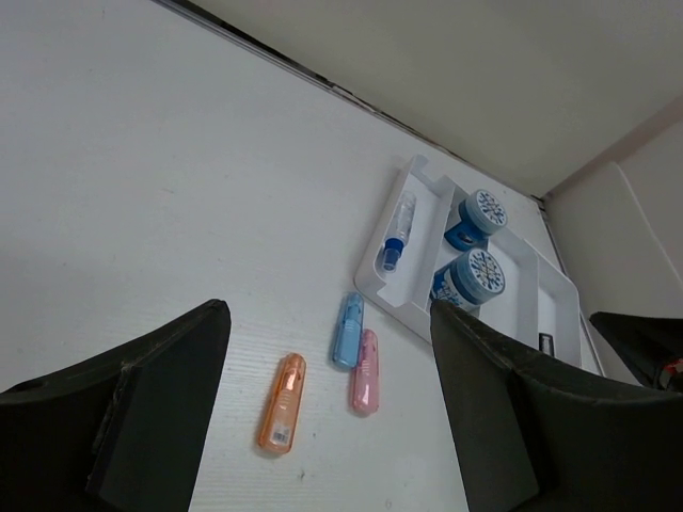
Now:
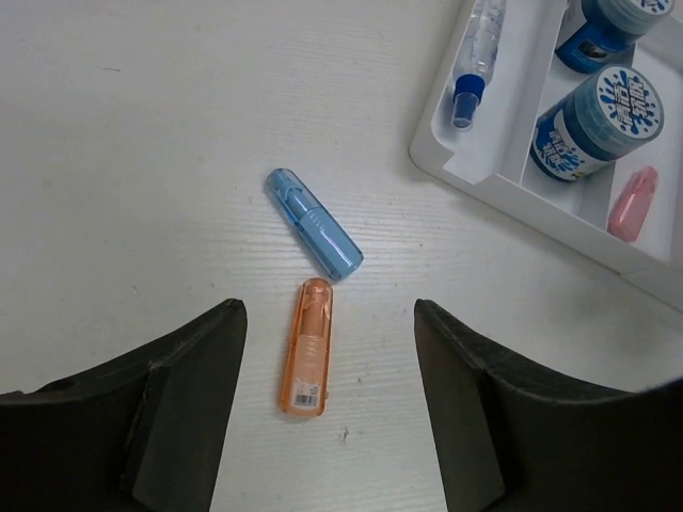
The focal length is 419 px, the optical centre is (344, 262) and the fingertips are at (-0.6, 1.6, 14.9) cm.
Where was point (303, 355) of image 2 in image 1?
[282, 404]
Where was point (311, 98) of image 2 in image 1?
[294, 233]
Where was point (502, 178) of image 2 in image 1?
[414, 305]
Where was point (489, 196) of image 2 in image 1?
[404, 317]
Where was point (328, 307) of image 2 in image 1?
[302, 375]
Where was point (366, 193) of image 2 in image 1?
[325, 303]
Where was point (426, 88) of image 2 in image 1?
[366, 241]
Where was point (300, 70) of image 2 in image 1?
[288, 214]
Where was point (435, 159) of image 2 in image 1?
[372, 286]
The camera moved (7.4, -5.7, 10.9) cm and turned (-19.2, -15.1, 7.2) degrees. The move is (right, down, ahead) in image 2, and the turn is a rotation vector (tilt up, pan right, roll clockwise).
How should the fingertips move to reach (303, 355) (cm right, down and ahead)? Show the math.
In image 1: (282, 404)
Lens distortion: small
Corrected for the turn = (282, 404) rotated by (19.2, 15.1, -7.2) degrees = (403, 257)
Disparity in x = 403 − 303 = 100 px
Pixels from centre = 403 − 344 = 59 px
Depth = (focal length × move right − pixels from centre × move ahead) / disparity = (419 × 7.4 − 59 × 10.9) / 100 = (3100.6 − 643.1) / 100 = 2457.5 / 100 = 24.6 cm
Right of the camera = (x − centre x) × depth / focal length = (303 − 344) × 24.6 / 419 = -2.4 cm
Down from the camera = (y − centre y) × depth / focal length = (355 − 262) × 24.6 / 419 = 5.5 cm
Offset = (right, down, depth) − fingertips = (-2.4, 5.5, 24.6) − (-0.6, 1.6, 14.9) = (-1.8, 3.9, 9.7) cm
If I closed now, would that point be between the fingertips? no
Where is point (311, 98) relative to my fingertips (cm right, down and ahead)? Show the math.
In image 1: (294, 233)
Lens distortion: small
Corrected for the turn = (294, 233) rotated by (19.2, 15.1, -7.2) degrees = (393, 82)
Disparity in x = 393 − 311 = 82 px
Pixels from centre = 393 − 344 = 49 px
Depth = (focal length × move right − pixels from centre × move ahead) / disparity = (419 × 7.4 − 49 × 10.9) / 82 = (3100.6 − 534.1) / 82 = 2566.5 / 82 = 31.3 cm
Right of the camera = (x − centre x) × depth / focal length = (311 − 344) × 31.3 / 419 = -2.5 cm
Down from the camera = (y − centre y) × depth / focal length = (98 − 262) × 31.3 / 419 = -12.3 cm
Offset = (right, down, depth) − fingertips = (-2.5, -12.3, 31.3) − (-0.6, 1.6, 14.9) = (-1.9, -13.9, 16.4) cm
If I closed now, would that point be between the fingertips? no
